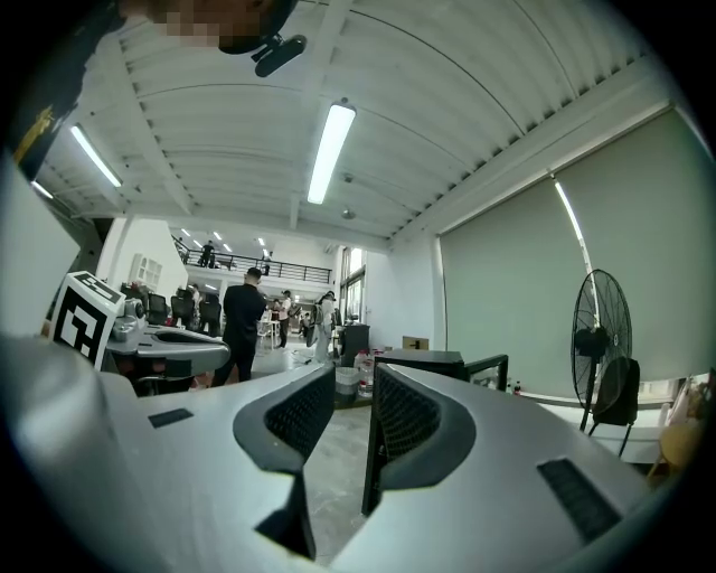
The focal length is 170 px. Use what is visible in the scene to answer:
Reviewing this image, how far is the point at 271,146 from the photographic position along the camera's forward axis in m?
1.37

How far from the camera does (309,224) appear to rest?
2847mm

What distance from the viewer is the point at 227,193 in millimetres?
1979

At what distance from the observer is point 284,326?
417.9 cm

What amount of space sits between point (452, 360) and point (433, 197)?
2270 mm

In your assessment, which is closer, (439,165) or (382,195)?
(439,165)

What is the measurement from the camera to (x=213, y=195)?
1970 mm

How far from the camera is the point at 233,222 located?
92.67 inches

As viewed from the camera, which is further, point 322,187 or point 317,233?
point 317,233

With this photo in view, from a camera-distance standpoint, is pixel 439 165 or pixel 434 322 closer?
pixel 439 165

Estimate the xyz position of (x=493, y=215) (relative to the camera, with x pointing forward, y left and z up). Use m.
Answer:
(1.626, -1.646, 0.823)

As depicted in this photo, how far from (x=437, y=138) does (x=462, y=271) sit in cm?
161.4

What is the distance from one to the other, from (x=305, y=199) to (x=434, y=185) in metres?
1.82

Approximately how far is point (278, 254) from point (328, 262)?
1.54m

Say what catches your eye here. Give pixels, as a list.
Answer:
- ribbed ceiling (448, 124)
- railed mezzanine (270, 270)

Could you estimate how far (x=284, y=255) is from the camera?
4711 millimetres

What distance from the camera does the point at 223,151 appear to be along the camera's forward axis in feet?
4.28

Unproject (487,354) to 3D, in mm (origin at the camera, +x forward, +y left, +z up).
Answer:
(1581, -1497, -819)
